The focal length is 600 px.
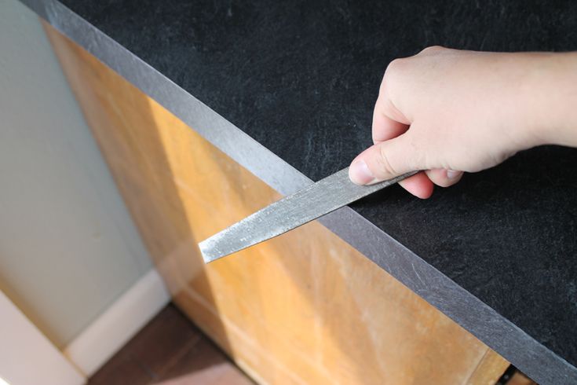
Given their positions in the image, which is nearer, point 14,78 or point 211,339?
point 14,78

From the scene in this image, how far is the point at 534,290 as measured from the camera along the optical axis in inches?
17.0

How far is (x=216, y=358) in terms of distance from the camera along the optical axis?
126 centimetres

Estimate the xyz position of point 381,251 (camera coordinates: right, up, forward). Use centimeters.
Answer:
(7, -5, 47)

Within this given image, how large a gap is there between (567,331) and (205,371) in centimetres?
95

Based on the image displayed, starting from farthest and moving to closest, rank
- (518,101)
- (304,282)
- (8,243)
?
(8,243) > (304,282) > (518,101)

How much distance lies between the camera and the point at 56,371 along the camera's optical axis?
3.65ft

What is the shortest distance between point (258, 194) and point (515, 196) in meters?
0.26

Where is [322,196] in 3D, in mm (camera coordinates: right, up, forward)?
(26, -3, 468)

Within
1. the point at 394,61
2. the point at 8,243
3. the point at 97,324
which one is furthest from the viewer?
the point at 97,324

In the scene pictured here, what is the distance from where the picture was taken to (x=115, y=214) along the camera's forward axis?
1.08m

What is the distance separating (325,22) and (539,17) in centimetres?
21

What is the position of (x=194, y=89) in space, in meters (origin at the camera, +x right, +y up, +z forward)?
(-0.09, 0.09, 0.54)

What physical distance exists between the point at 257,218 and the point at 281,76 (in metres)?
0.14

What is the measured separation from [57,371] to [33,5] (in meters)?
0.72

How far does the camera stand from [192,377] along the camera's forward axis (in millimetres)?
1241

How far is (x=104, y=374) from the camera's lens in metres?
1.25

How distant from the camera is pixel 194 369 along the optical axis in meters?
1.25

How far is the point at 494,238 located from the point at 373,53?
22 centimetres

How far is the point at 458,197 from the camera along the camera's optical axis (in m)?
0.47

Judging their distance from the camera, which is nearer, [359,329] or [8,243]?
[359,329]

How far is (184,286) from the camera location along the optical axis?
115 centimetres

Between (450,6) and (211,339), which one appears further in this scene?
(211,339)
